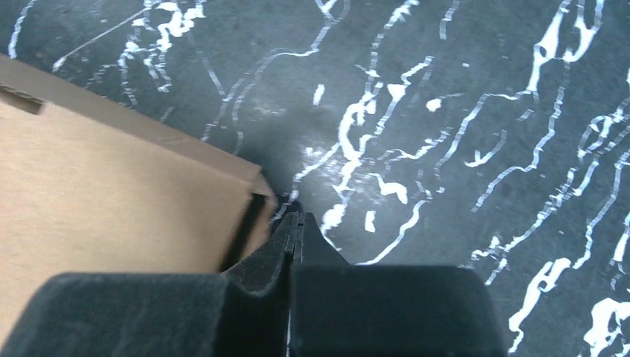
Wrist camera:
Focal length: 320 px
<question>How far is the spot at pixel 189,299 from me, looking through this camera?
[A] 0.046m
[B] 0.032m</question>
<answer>B</answer>
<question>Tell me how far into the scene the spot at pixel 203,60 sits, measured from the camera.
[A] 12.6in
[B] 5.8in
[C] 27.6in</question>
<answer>B</answer>
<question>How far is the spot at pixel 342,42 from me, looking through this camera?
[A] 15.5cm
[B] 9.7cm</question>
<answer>A</answer>
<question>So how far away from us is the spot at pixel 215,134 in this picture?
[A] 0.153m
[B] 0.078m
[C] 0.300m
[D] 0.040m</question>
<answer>A</answer>
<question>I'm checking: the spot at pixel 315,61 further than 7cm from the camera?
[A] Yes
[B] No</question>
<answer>A</answer>
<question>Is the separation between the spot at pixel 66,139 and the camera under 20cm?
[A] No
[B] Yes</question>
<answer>B</answer>
